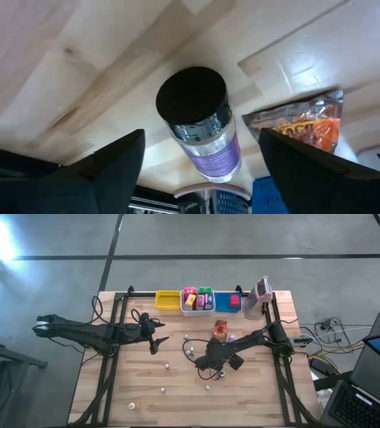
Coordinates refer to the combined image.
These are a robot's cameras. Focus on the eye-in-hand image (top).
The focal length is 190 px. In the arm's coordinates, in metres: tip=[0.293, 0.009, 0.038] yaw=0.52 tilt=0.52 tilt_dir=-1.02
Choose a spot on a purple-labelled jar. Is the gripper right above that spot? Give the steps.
Purple-labelled jar: pixel (199, 121)
Spot straight below the gripper: (207, 133)
Offset right in the picture ≈ -0.005 m
Offset up in the picture ≈ 0.011 m
Picture right, in the arm's axes = (cos(yaw), sin(yaw)) = (cos(0.52), sin(0.52)) = (0.868, 0.497)
Picture up, in the arm's axes = (-sin(yaw), cos(yaw)) = (-0.497, 0.868)
Move = offset right · picture right + offset up · picture up = -0.005 · (0.868, 0.497) + 0.011 · (-0.497, 0.868) = (-0.010, 0.007) m
Goal = tip + move = (0.293, 0.009) + (-0.010, 0.007) = (0.283, 0.016) m
Distance to move = √((-0.010)² + 0.007²) = 0.012 m
Lined up (within 0.02 m)? 0.012 < 0.02, so yes
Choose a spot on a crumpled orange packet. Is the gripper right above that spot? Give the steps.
Crumpled orange packet: pixel (302, 124)
Spot straight below the gripper: (207, 133)
Offset right in the picture ≈ 0.094 m
Offset up in the picture ≈ -0.051 m (as if seen from straight overhead; perspective puts the point's pixel above the landing spot)
Picture right, in the arm's axes = (cos(yaw), sin(yaw)) = (cos(0.52), sin(0.52)) = (0.868, 0.497)
Picture up, in the arm's axes = (-sin(yaw), cos(yaw)) = (-0.497, 0.868)
Move = offset right · picture right + offset up · picture up = 0.094 · (0.868, 0.497) + (-0.051) · (-0.497, 0.868) = (0.107, 0.002) m
Goal = tip + move = (0.293, 0.009) + (0.107, 0.002) = (0.400, 0.011) m
Distance to move = √(0.107² + 0.002²) = 0.107 m
Lined up (within 0.02 m)? 0.107 ≥ 0.02, so no
